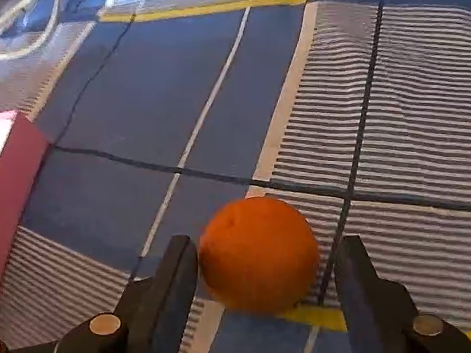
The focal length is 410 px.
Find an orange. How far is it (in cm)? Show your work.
Location: (259, 253)
Opposite edges: (259, 196), (259, 314)
Span in the image = 314 - 196 = 118 px
Actual span ≈ 3.7 cm
Depth = focal length * actual span / span in the image = 410 * 3.7 / 118 = 12.9 cm
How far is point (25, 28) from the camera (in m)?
0.343
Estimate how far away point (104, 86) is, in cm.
23.9
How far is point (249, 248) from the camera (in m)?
0.118
